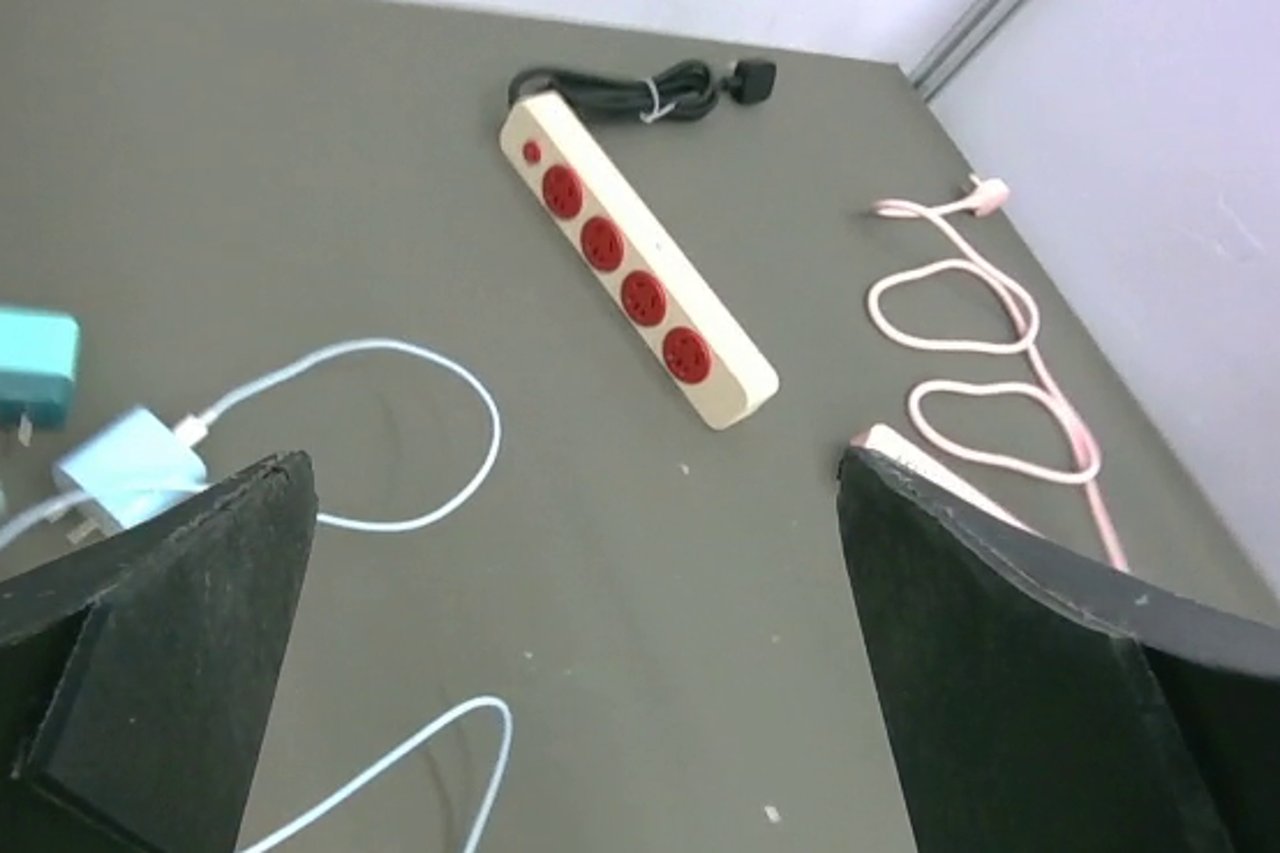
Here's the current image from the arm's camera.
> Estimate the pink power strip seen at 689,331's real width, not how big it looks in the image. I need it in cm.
5.1 centimetres
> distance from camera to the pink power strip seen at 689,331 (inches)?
21.4 inches
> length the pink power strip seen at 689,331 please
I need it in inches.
9.8 inches
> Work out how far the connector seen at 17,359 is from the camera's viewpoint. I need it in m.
0.374 metres
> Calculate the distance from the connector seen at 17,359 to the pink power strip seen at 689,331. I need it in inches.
13.7 inches
